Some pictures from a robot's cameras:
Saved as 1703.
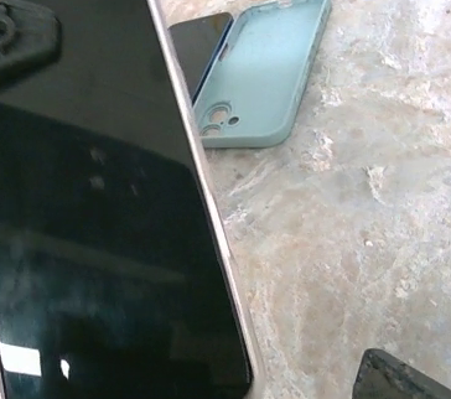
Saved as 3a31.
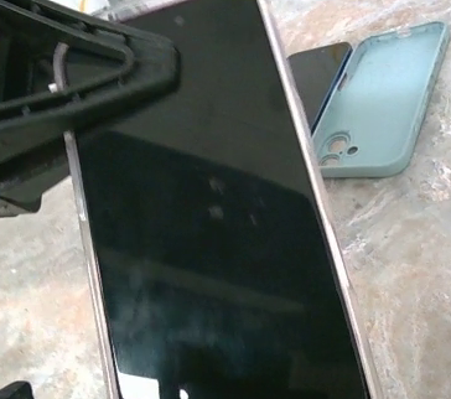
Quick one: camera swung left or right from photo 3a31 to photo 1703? right
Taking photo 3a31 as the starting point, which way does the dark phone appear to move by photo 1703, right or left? left
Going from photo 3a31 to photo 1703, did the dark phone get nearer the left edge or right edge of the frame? left edge
